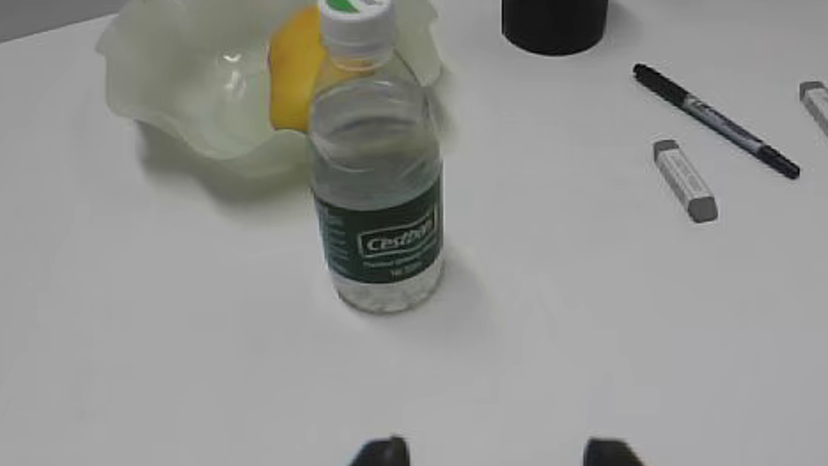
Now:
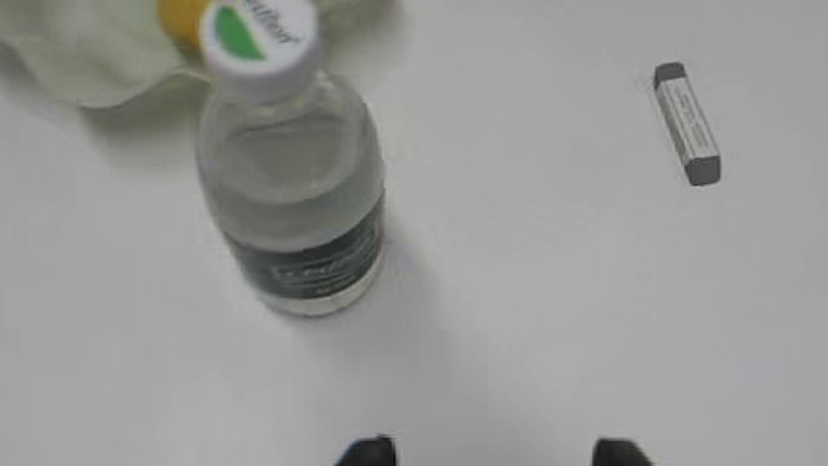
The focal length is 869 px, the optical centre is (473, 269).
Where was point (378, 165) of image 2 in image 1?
[436, 149]
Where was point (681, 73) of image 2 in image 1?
[675, 146]
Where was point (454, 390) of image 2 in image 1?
[503, 364]
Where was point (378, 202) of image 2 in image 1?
[436, 186]
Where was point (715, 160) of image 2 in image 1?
[710, 200]
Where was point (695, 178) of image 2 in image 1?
[696, 215]
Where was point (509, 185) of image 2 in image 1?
[542, 226]
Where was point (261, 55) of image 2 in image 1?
[355, 10]
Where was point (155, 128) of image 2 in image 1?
[261, 199]
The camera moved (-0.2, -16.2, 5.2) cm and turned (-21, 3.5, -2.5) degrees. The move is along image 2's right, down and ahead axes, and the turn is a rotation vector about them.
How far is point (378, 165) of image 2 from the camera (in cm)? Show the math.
Match in image 1: (436, 149)
Lens distortion: small
Without the rotation = (436, 149) rotated by (21, -3.5, 2.5) degrees = (387, -215)
Disparity in y = -215 - 165 = -380 px
Pixels from centre = -215 - 269 = -484 px
Depth = (focal length * move down - pixels from centre * move ahead) / disparity = (869 * (-16.2) - (-484) * 5.2) / (-380) = (-14077.8 - (-2516.8)) / (-380) = -11561 / (-380) = 30.4 cm
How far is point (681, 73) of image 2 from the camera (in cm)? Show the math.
Match in image 1: (675, 146)
Lens distortion: small
Without the rotation = (675, 146) rotated by (21, -3.5, 2.5) degrees = (655, -200)
Disparity in y = -200 - 73 = -273 px
Pixels from centre = -200 - 269 = -469 px
Depth = (focal length * move down - pixels from centre * move ahead) / disparity = (869 * (-16.2) - (-469) * 5.2) / (-273) = (-14077.8 - (-2438.8)) / (-273) = -11639 / (-273) = 42.6 cm
